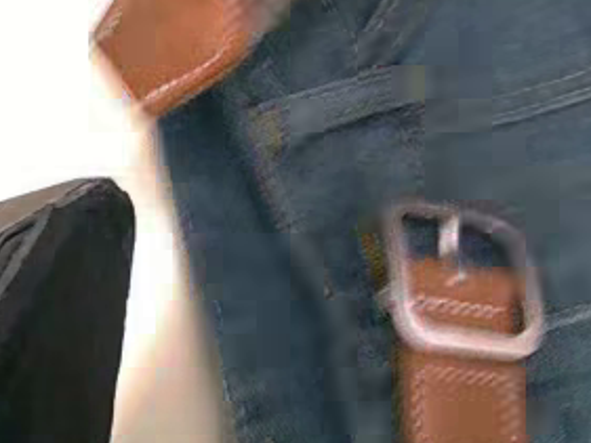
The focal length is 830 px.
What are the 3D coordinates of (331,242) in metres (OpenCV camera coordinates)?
(0.010, 0.005, 0.217)

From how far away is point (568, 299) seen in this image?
213 mm

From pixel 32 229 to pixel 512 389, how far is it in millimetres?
143

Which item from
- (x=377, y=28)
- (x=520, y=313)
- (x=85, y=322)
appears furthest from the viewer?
(x=377, y=28)

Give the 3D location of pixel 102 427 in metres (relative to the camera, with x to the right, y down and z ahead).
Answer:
(-0.019, 0.020, 0.087)

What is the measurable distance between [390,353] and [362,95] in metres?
0.079

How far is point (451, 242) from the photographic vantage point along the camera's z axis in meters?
0.206

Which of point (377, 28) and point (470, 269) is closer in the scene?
point (470, 269)

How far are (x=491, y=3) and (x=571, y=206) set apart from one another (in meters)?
0.079

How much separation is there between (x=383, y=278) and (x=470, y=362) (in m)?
0.030

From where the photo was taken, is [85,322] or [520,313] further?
[520,313]

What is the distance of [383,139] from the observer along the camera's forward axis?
235 mm

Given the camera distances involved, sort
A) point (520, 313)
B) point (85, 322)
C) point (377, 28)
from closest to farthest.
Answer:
point (85, 322) < point (520, 313) < point (377, 28)

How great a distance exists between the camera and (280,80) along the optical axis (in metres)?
0.235

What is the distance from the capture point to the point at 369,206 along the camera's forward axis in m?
0.223

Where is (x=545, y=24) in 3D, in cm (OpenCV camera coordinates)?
(8.0, -6.3, 25.6)

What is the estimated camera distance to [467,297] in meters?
0.198

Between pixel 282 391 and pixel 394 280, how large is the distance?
3.8cm

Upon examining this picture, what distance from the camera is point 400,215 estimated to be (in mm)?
209

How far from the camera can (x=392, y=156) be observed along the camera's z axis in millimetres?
232

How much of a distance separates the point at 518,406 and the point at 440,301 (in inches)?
1.17

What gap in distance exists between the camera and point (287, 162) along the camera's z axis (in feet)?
0.736

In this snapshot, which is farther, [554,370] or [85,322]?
[554,370]
